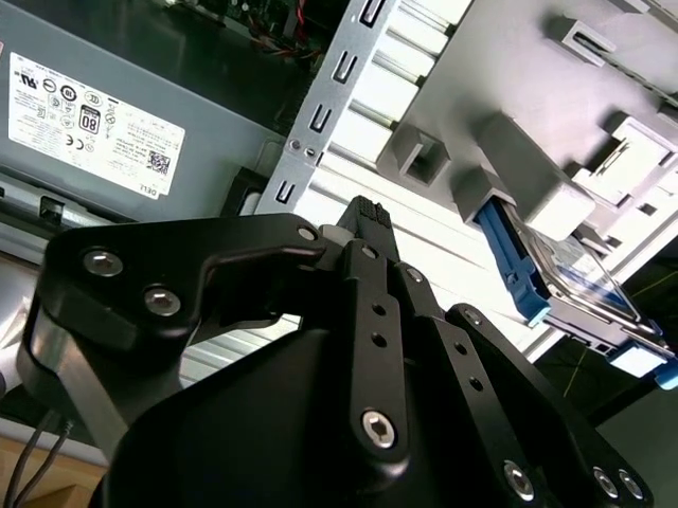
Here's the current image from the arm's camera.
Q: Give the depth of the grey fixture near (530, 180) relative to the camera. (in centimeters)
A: 24.0 cm
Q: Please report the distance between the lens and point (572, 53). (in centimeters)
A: 30.1 cm
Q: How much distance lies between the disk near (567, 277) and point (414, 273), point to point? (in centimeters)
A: 18.4 cm
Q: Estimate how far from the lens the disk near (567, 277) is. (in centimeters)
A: 26.5 cm
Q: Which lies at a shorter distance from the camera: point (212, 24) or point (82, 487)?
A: point (212, 24)
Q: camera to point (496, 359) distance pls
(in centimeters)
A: 10.7 cm
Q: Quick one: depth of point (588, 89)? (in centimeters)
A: 31.4 cm
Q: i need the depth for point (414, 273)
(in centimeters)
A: 12.8 cm
